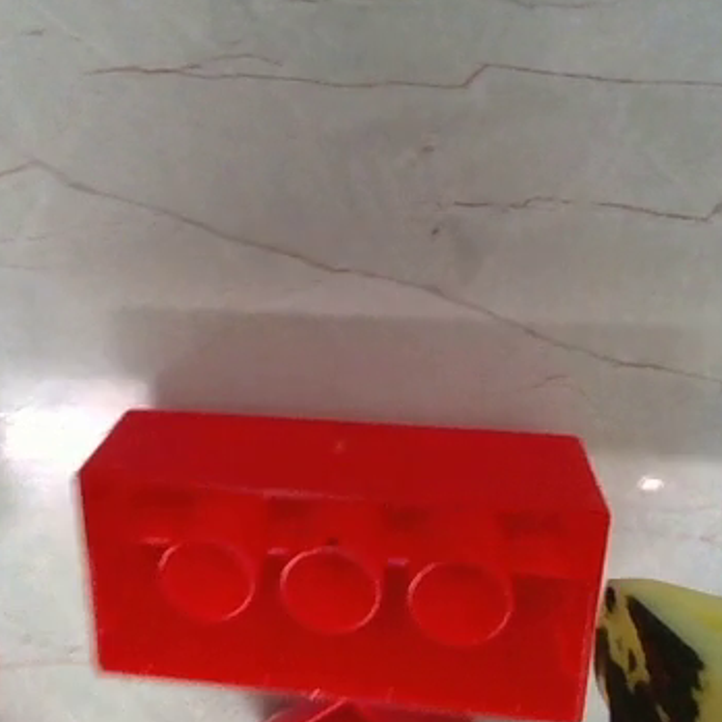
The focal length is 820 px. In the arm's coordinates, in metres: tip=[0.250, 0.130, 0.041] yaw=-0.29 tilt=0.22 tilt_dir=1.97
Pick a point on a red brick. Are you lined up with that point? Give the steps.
Red brick: at (341, 542)
Spot straight below the gripper: (300, 582)
Gap right in the image: about 0.006 m
Gap up in the image: about 0.006 m
Image right, in the arm's axes = (cos(yaw), sin(yaw)) = (cos(-0.29), sin(-0.29)) = (0.958, -0.286)
Image up, in the arm's axes = (-sin(yaw), cos(yaw)) = (0.286, 0.958)
Move = gap right * image right + gap up * image up = 0.006 * (0.958, -0.286) + 0.006 * (0.286, 0.958) = (0.007, 0.004) m
Goal = tip + move = (0.250, 0.130) + (0.007, 0.004) = (0.257, 0.134) m
Length of the move = sqrt(0.007^2 + 0.004^2) = 0.008 m
Lined up (within 0.02 m)? 0.008 < 0.02, so yes
